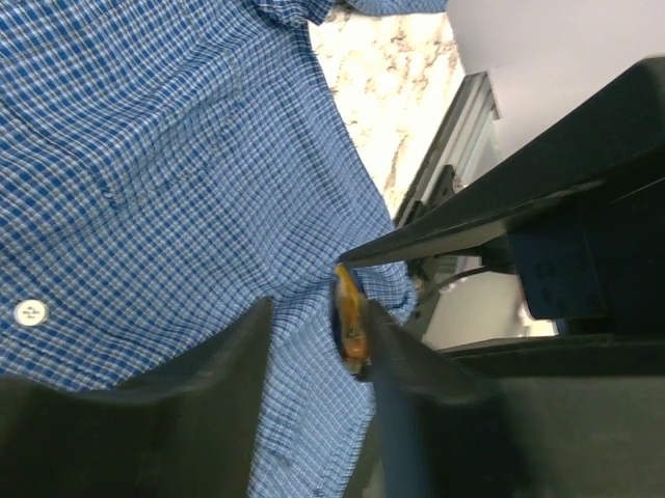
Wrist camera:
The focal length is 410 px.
1. How far does the camera sit from pixel (599, 260) (cm)? Digits only.
12.5
2. How far is pixel (613, 251) from me, looking through this camera (cm)? Digits only.
12.0
3. Looking at this photo, what's the depth of pixel (585, 236) (cm)? Digits only.
13.0
4. the depth at pixel (58, 144) (cm)? Digits only.
19.3
5. depth of pixel (371, 355)
(in cm) Digits only.
12.5
6. quick check: pixel (479, 423) or pixel (588, 296) closer to cam?
pixel (479, 423)
7. Using depth, how far is pixel (599, 260) from pixel (371, 355) (cm)? Digits only.
7.7
8. In three-dimensional space, how far apart are pixel (58, 144) and pixel (588, 296) (cm)? Digits only.
23.3
